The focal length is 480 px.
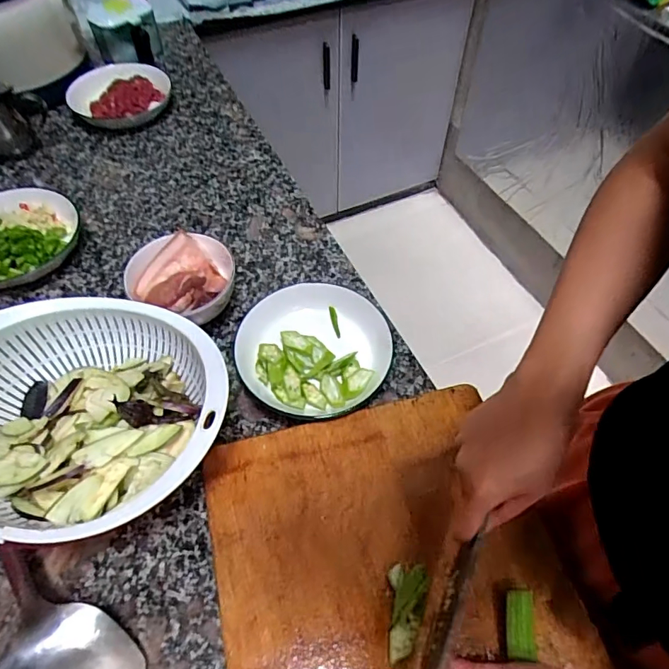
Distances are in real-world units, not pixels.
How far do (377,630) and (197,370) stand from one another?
11.18 inches

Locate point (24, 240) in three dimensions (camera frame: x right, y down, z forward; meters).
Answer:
(-0.394, -0.120, 0.613)

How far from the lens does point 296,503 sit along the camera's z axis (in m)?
0.45

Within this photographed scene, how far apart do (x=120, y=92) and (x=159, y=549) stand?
0.74 meters

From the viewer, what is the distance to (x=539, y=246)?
1438mm

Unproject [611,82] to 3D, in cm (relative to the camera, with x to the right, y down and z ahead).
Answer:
(62.7, -57.1, 109.0)

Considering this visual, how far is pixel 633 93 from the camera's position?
113.6 centimetres

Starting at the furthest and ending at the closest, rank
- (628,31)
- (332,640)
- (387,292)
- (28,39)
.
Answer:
(387,292) > (628,31) > (28,39) > (332,640)

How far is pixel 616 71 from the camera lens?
107.5 centimetres

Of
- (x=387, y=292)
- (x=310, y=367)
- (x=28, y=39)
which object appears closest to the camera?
(x=310, y=367)

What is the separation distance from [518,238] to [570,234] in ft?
0.72

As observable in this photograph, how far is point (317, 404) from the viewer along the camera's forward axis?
0.52 m

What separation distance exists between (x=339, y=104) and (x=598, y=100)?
744mm

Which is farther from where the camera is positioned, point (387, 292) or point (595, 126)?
point (387, 292)

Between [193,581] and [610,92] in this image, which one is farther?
[610,92]

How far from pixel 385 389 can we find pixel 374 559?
17.8cm

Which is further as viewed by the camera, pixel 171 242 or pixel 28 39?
pixel 28 39

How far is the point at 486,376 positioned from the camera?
1419 millimetres

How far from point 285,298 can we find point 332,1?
0.96m

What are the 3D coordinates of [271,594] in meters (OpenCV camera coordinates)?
(-0.053, 0.219, 0.407)

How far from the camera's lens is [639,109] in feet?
3.78

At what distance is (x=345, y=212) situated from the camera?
1694 mm

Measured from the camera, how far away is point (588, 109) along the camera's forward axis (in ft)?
3.70
